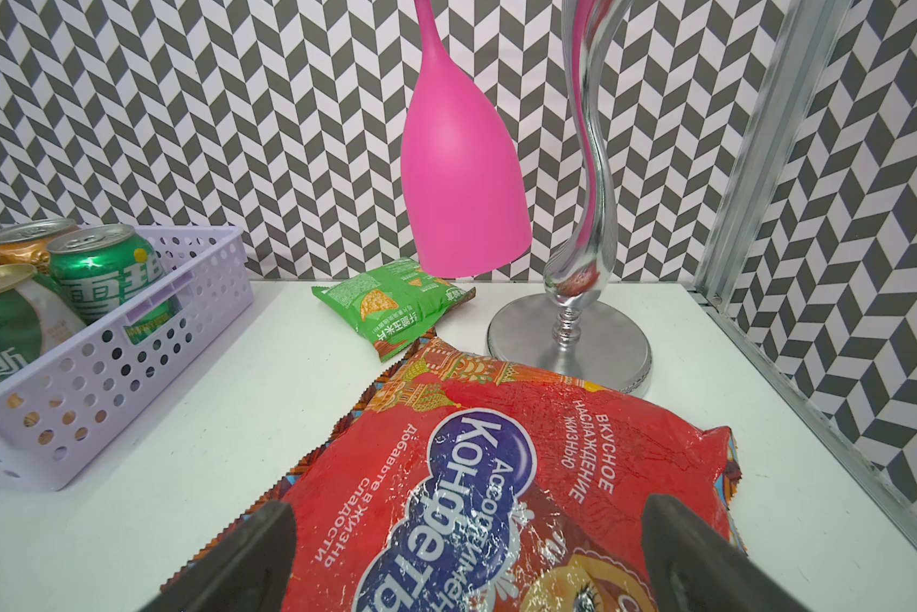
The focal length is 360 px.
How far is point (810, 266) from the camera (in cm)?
34.7
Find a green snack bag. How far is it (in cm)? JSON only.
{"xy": [392, 303], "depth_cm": 36.5}
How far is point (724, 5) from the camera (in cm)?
33.0
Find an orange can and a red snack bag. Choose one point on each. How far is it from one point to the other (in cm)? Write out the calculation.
Orange can: pixel (18, 242), depth ≈ 28.5 cm
Red snack bag: pixel (474, 496), depth ≈ 18.3 cm
Offset in the image plane ≈ 37.8 cm
Depth offset = 28.5 − 18.3 = 10.2 cm
Straight-line distance = √(offset in the image plane² + depth offset²) = √(37.8² + 10.2²) = 39.2 cm
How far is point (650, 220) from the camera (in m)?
0.432
